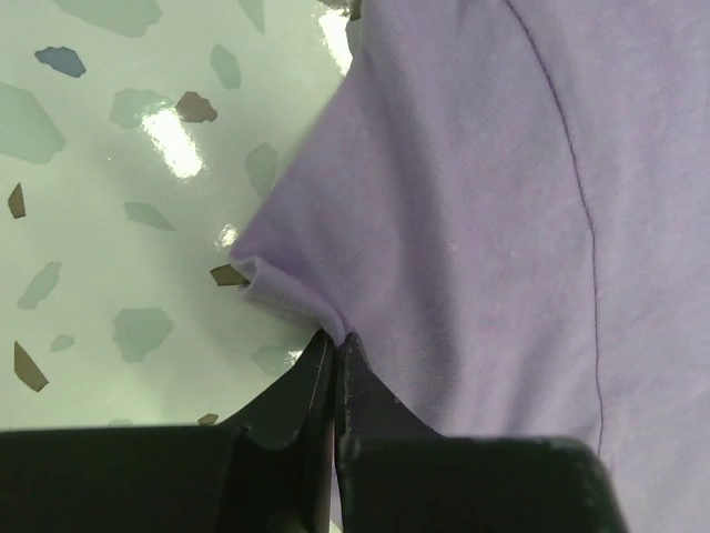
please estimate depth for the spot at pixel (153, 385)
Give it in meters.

0.149 meters.

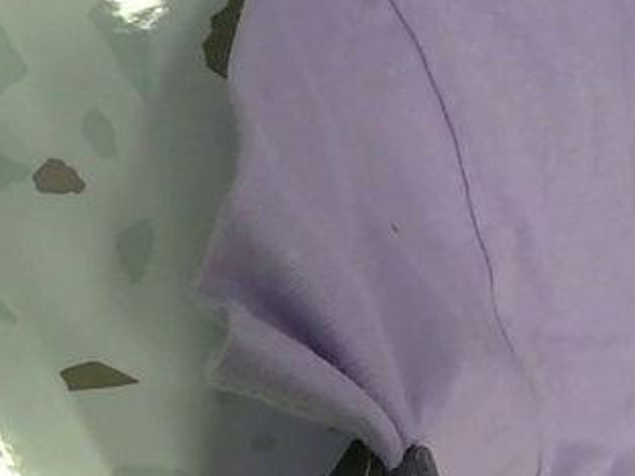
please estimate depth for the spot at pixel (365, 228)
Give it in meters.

0.227 meters.

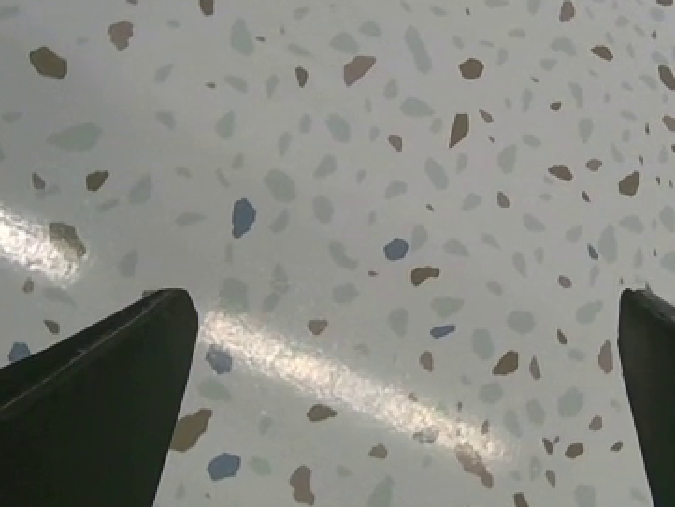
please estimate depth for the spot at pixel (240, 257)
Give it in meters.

0.394 meters.

